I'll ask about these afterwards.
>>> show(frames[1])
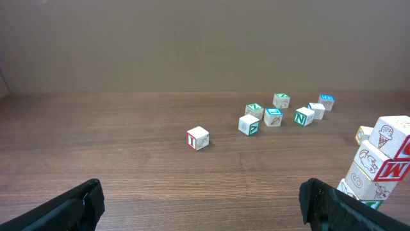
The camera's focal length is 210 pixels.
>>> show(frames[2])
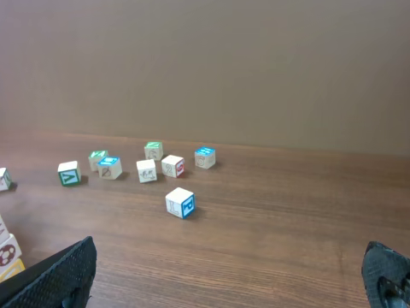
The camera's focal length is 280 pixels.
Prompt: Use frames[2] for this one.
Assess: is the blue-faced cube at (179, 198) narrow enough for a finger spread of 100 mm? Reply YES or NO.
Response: YES.

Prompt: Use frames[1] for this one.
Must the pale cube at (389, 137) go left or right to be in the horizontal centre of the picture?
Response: Left.

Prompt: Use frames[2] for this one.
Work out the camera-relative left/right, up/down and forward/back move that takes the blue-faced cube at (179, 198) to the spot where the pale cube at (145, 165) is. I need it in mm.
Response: 77 mm to the left / 43 mm up / 92 mm forward.

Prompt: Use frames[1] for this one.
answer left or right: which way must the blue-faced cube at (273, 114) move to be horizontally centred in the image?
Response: Left.

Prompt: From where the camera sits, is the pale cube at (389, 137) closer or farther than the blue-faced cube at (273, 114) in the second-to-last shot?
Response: Closer.

